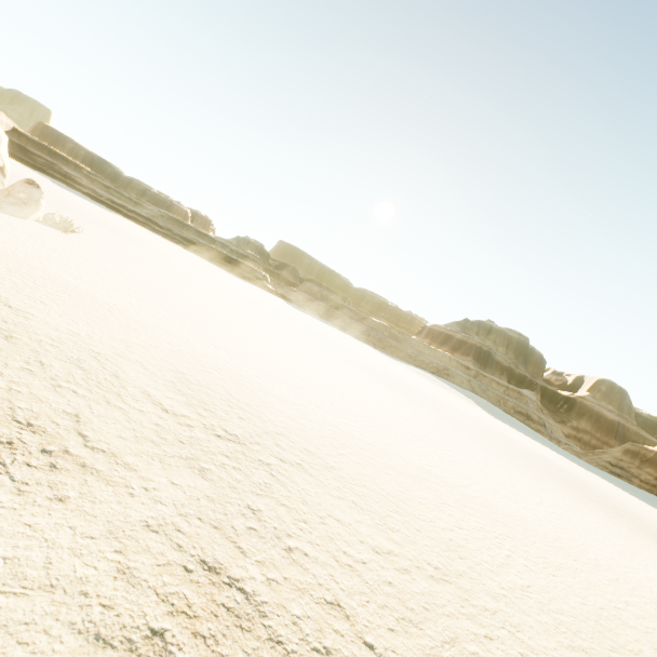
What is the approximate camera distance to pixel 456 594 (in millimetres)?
4743

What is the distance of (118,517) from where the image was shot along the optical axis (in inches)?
125

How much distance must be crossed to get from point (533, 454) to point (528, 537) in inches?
1094

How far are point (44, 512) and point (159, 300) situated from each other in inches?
456

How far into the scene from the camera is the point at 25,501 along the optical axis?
286cm

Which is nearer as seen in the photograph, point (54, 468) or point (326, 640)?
point (326, 640)

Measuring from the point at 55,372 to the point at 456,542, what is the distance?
23.3 ft

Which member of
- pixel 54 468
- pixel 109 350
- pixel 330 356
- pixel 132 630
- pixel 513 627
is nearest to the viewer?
pixel 132 630

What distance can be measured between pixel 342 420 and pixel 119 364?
19.9 feet

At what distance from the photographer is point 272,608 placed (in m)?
3.11

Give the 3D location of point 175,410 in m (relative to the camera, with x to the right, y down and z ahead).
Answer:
(-2.51, 1.34, 5.66)

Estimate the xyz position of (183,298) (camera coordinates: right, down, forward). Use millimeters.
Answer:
(-7042, -1424, 16639)

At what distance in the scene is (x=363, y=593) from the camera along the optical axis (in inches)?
152

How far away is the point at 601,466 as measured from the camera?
7013 centimetres

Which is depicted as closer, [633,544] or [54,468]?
[54,468]

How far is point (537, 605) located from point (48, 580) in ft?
21.9

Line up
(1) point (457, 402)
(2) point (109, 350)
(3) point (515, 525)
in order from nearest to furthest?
(2) point (109, 350)
(3) point (515, 525)
(1) point (457, 402)

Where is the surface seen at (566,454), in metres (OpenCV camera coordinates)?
(45.68, 24.19, 67.34)

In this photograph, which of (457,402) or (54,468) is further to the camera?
(457,402)

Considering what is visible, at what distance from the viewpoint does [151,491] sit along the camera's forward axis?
370 centimetres

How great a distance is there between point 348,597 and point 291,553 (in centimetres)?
73

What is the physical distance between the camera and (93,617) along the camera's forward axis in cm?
234

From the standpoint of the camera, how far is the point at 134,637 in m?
2.36
